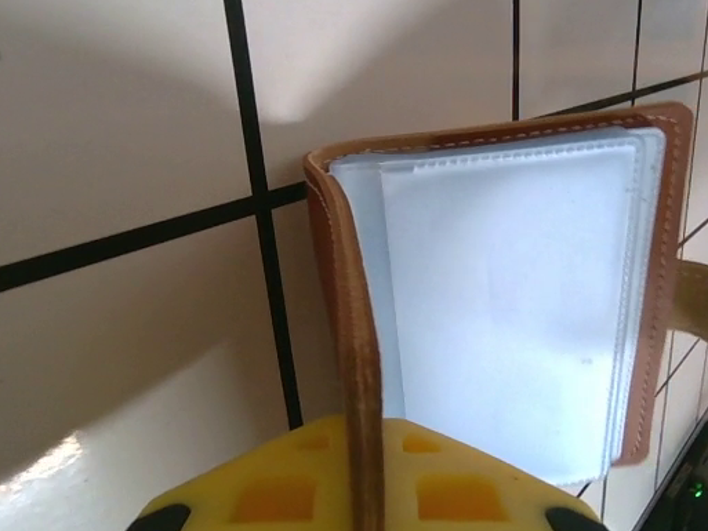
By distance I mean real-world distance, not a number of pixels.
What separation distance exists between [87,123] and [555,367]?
0.118 m

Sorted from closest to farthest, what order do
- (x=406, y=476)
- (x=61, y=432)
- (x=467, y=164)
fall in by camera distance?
(x=406, y=476)
(x=61, y=432)
(x=467, y=164)

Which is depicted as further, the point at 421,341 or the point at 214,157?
the point at 421,341

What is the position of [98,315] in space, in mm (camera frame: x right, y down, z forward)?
(-44, 8, 94)

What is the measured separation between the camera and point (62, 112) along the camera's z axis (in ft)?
0.274

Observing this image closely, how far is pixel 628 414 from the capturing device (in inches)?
5.84

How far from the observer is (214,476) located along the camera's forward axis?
0.072 m

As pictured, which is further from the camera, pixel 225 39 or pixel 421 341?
pixel 421 341

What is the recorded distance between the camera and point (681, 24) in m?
0.263

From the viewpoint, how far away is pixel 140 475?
106mm

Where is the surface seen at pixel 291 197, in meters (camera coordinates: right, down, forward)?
(-0.013, -0.015, 0.118)

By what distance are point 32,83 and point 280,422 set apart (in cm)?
8.6

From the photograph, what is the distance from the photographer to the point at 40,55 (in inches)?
3.15

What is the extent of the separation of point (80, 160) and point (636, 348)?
5.25 inches

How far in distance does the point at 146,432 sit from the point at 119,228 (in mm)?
40

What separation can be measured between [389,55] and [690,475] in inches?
18.57

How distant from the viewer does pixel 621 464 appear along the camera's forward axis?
15.6 centimetres

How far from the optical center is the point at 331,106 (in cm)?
12.1

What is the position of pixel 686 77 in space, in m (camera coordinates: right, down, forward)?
(0.178, -0.100, 0.283)

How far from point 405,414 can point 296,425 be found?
0.027 meters

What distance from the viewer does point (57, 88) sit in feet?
0.271

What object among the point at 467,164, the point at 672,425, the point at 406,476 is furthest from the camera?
the point at 672,425

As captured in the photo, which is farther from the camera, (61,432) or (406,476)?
(61,432)
